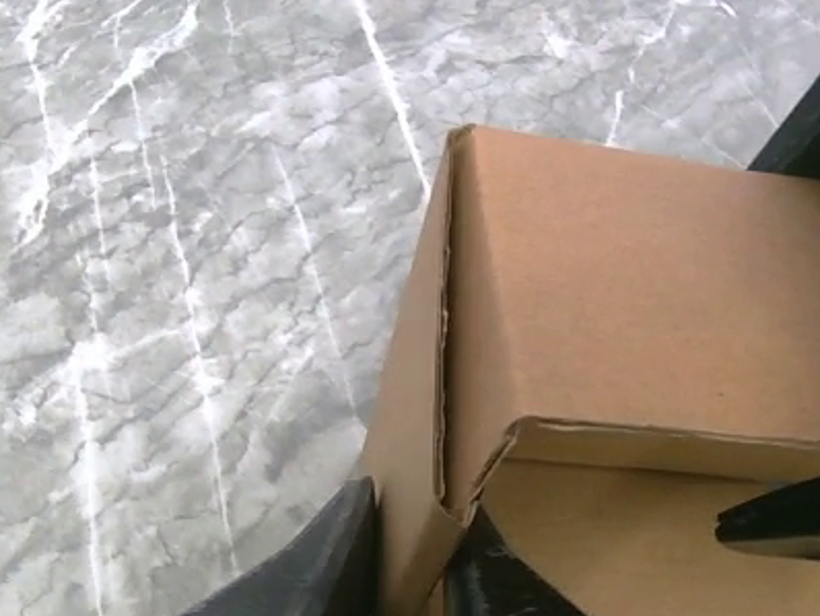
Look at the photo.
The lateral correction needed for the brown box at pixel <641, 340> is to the right.
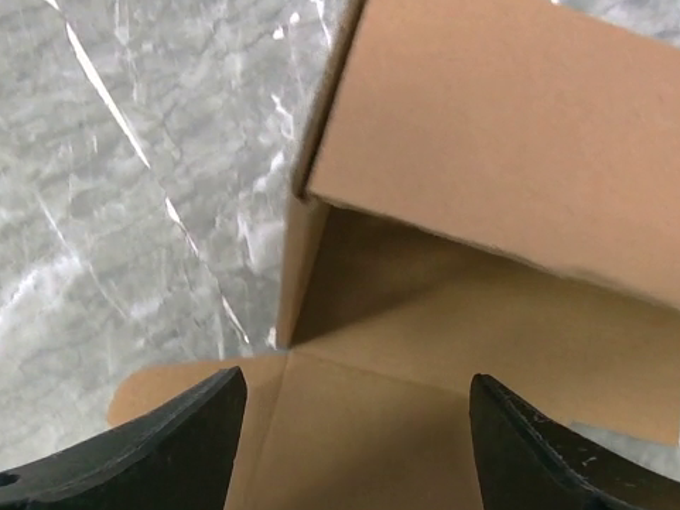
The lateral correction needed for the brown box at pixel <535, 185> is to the right.
